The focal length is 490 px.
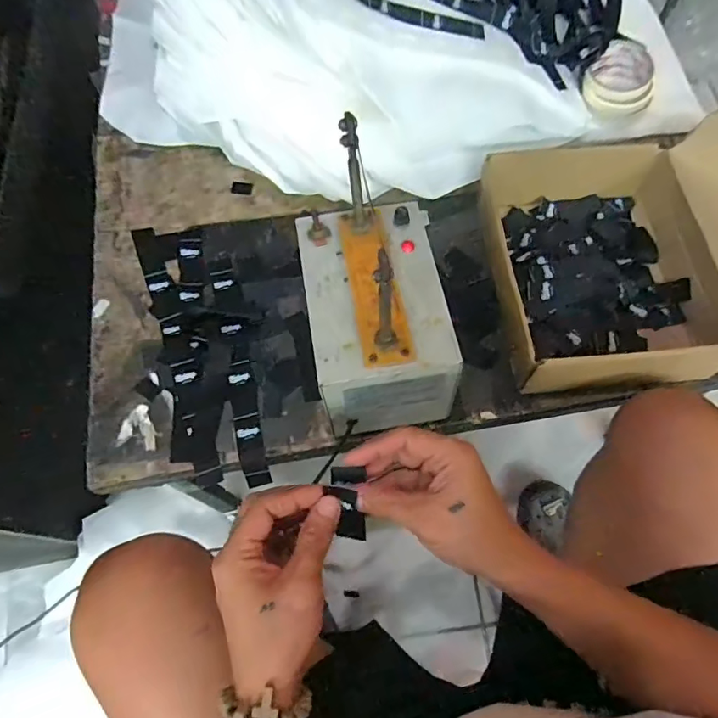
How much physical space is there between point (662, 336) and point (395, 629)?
58.4cm

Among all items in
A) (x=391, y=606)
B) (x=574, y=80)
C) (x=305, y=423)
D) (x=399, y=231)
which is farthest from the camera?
(x=391, y=606)

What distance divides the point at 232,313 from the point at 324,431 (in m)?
0.179

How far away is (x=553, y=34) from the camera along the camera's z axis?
65.5cm

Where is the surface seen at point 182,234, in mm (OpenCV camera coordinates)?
(-209, -145, 621)

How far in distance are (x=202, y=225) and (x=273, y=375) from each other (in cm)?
23.0

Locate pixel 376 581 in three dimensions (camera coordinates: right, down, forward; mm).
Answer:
(29, 368, 780)

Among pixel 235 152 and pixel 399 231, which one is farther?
pixel 235 152

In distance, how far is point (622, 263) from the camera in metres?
0.570

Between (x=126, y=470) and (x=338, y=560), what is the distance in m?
0.422

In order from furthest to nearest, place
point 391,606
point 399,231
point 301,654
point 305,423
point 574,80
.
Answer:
point 391,606, point 574,80, point 305,423, point 399,231, point 301,654

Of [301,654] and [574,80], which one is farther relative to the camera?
[574,80]

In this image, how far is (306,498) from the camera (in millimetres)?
340

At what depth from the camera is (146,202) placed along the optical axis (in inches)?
25.12

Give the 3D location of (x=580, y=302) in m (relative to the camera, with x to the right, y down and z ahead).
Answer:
(0.233, -0.058, 0.513)

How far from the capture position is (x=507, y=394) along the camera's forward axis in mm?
505

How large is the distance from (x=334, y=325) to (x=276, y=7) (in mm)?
363

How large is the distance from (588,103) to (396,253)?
409mm

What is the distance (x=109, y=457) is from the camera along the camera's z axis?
48.9cm

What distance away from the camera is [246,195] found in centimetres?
64.9

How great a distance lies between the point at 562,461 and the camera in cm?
82.9

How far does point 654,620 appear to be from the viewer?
0.315 m

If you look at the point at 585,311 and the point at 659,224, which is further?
the point at 659,224
